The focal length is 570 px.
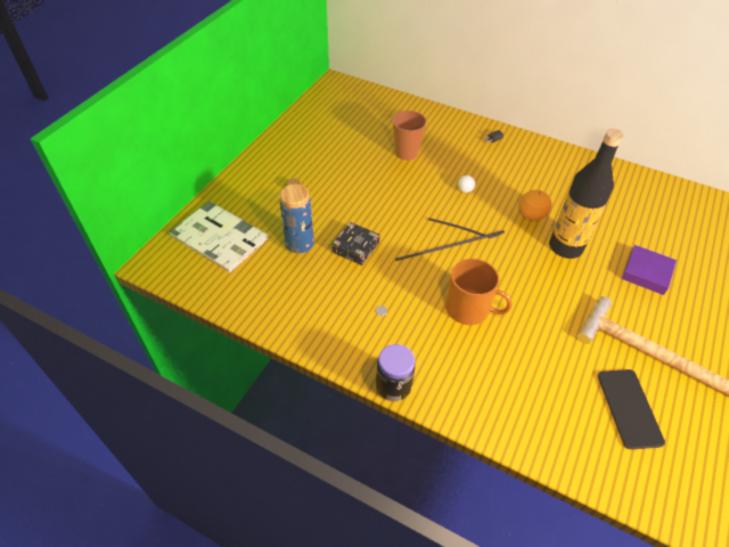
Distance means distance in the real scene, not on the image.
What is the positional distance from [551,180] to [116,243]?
100.4cm

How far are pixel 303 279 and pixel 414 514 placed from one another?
1.913 ft

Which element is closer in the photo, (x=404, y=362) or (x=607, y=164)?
(x=404, y=362)

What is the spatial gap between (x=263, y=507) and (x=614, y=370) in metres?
0.690

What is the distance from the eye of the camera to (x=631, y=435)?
3.196 ft

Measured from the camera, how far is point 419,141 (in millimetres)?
1400

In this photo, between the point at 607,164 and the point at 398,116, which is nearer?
the point at 607,164

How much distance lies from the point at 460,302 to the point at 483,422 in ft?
0.729

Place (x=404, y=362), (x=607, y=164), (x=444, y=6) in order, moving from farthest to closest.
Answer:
(x=444, y=6) → (x=607, y=164) → (x=404, y=362)

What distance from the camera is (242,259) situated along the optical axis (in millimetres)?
1217

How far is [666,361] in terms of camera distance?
1.061 meters

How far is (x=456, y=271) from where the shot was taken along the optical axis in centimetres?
111.2

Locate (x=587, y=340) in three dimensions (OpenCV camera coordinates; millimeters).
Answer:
(424, 127, 1088)

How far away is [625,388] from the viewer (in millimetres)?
1032

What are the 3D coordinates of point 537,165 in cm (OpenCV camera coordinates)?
(43.2, -26.9, 143.1)

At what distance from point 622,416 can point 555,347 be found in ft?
0.554

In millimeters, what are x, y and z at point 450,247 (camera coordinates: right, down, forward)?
(188, -56, 1252)

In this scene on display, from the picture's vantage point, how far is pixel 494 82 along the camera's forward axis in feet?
4.832

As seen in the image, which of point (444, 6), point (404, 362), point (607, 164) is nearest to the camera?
point (404, 362)

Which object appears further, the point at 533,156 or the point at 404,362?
the point at 533,156

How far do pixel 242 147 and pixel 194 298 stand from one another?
46.6 cm

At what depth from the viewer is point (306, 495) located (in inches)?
32.94

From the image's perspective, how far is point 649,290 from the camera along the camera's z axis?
1.184 m
